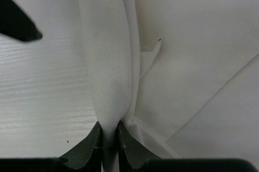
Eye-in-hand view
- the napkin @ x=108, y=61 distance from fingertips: 5.3 cm.
